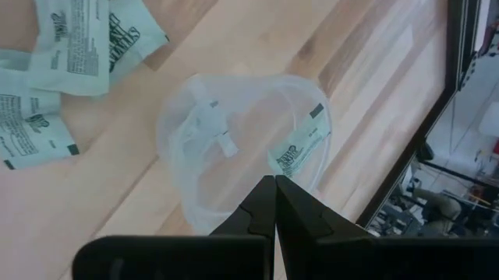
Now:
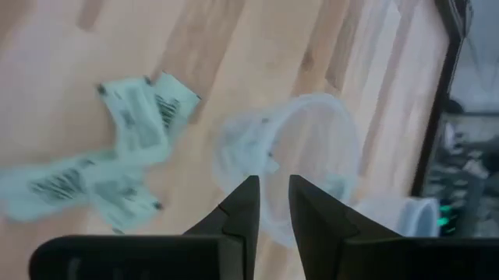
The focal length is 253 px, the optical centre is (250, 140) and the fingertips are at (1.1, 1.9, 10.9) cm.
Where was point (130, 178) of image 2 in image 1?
[40, 102]
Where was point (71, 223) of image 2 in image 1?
out of view
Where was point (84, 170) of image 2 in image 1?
out of view
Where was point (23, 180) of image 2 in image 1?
out of view
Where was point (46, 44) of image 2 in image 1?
out of view
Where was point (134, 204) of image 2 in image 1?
[39, 136]
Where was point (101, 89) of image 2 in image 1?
out of view
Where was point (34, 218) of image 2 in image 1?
out of view
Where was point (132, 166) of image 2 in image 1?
[46, 88]
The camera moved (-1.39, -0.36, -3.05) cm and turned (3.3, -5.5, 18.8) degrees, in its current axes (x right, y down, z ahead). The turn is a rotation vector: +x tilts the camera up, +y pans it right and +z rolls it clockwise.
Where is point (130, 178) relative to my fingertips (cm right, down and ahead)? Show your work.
In image 1: (40, 102)
Lens distortion: small
Corrected for the turn = (40, 102) rotated by (-3.3, 5.5, -18.8) degrees = (79, 180)
Disparity in x = 79 - 130 = -51 px
Pixels from centre = 79 - 250 = -171 px
Depth = (focal length * move right - pixels from centre * move ahead) / disparity = (253 * (-1.39) - (-171) * (-3.05)) / (-51) = (-351.67 - 521.55) / (-51) = -873.22 / (-51) = 17.1 cm
Right of the camera = (x - centre x) * depth / focal length = (130 - 250) * 17.1 / 253 = -8.1 cm
Down from the camera = (y - centre y) * depth / focal length = (178 - 140) * 17.1 / 253 = 2.6 cm
From the fingertips = (right, down, depth) - fingertips = (-8.1, 2.6, 17.1) - (1.1, 1.9, 10.9) = (-9.2, 0.7, 6.2) cm
Would closing now pinch that exact spot? no
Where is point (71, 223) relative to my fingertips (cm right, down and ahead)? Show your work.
In image 1: out of view, so can't triangulate
Depth ≈ 16.2 cm
Right of the camera ≈ -11.6 cm
Down from the camera ≈ 5.4 cm
From the fingertips = (right, down, depth) - fingertips = (-11.6, 5.4, 16.2) - (1.1, 1.9, 10.9) = (-12.7, 3.5, 5.3) cm
Would closing now pinch that exact spot? no
